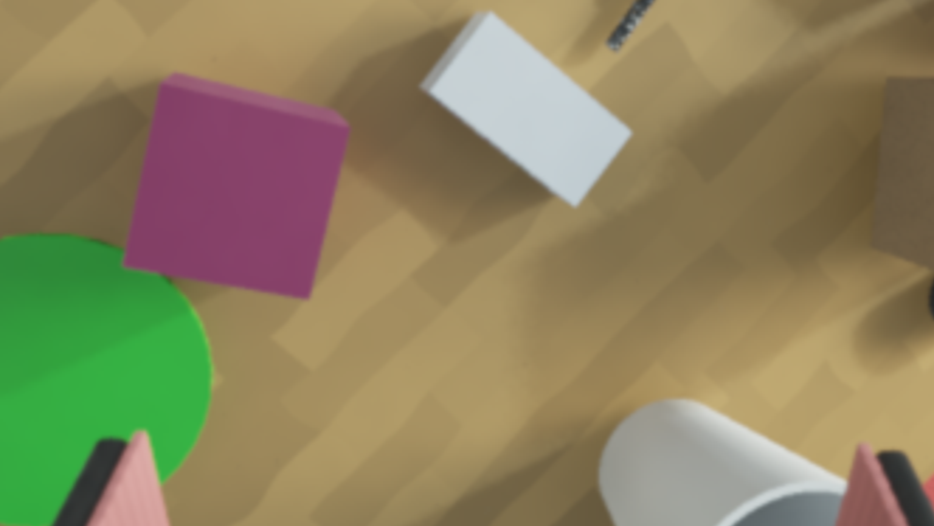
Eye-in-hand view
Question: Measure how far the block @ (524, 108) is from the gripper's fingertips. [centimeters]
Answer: Approximately 20.2 cm.

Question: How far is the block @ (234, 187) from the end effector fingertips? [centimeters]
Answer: About 16.4 cm from the block @ (234, 187).

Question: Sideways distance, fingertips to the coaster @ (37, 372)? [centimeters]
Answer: Estimate: 15.0 cm to the left.

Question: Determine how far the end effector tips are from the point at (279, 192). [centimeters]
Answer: The fingertips are 16.2 cm from the point at (279, 192).

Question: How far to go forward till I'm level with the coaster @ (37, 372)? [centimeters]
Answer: Looks like 14.7 cm.

